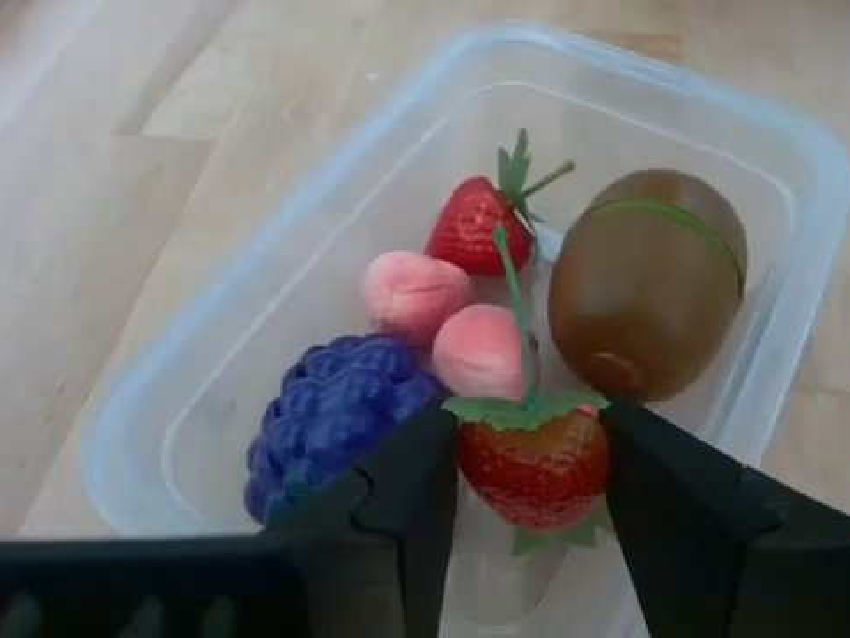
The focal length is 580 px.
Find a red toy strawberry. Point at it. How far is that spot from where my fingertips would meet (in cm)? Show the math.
Where the fingertips would meet: at (535, 424), depth ≈ 11.0 cm
Red toy strawberry: at (532, 442), depth ≈ 9.4 cm
Forward = object depth - fingertip depth = 9.4 - 11.0 = -1.6 cm
Right of the fingertips ≈ -0.2 cm
Down from the fingertips ≈ 0.0 cm
Distance = √(forward² + right² + down²) = √((-1.6)² + (-0.2)² + 0.0²) = 1.6 cm
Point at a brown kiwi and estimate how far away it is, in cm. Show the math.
Location: (649, 268)
Opposite edges: (561, 253), (734, 315)
Span in the image = √((734 - 561)² + (315 - 253)²) = 184 px
Real span ≈ 4.6 cm
Depth = focal length · real span / span in the image = 580 · 4.6 / 184 = 14.5 cm
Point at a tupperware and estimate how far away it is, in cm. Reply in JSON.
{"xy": [617, 112], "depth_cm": 18.8}
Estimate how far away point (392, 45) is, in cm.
26.5
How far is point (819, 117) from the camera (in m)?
0.232
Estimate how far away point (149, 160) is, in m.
0.232
